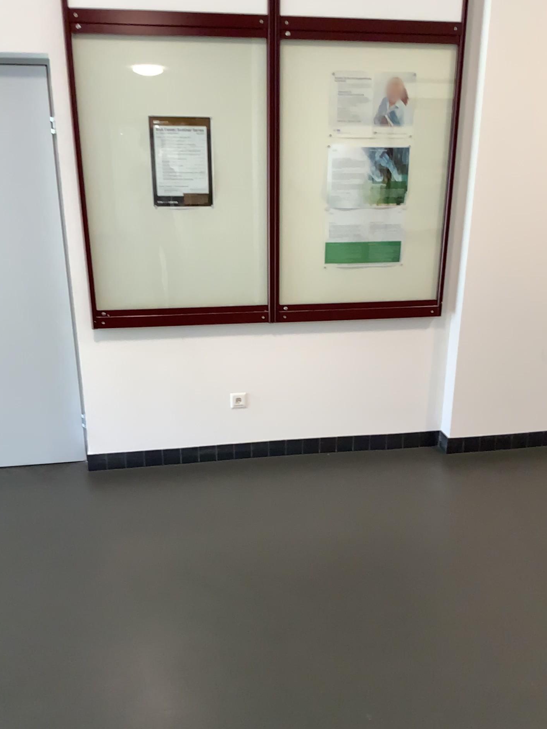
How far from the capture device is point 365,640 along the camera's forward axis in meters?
2.13

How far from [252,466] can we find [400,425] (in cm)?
89

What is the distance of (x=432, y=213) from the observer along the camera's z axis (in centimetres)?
319

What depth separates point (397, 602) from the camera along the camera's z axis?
2.31 m

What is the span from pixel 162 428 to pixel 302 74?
1918 millimetres

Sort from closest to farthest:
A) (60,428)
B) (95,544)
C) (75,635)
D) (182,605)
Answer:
(75,635)
(182,605)
(95,544)
(60,428)

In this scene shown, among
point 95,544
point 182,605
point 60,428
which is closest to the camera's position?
point 182,605

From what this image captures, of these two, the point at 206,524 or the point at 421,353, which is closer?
the point at 206,524

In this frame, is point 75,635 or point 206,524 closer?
point 75,635

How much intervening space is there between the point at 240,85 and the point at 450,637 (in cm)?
247

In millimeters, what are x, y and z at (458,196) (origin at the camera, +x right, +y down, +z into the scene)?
(956, -868, 3165)

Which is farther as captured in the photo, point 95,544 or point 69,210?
point 69,210

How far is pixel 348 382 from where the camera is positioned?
3.43 meters

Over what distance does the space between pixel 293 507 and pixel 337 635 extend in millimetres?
873

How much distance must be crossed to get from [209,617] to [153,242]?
1734 millimetres

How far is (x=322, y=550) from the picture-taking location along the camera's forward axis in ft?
8.65

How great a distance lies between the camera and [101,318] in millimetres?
3089

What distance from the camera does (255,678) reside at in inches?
78.0

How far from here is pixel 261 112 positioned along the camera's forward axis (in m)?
2.90

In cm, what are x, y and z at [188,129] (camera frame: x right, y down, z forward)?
(-40, -110, 287)

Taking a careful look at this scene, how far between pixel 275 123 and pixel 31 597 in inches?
90.8

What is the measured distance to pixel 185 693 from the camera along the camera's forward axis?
1931mm

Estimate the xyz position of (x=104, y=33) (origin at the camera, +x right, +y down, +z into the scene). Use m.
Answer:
(-0.74, -1.45, 2.67)
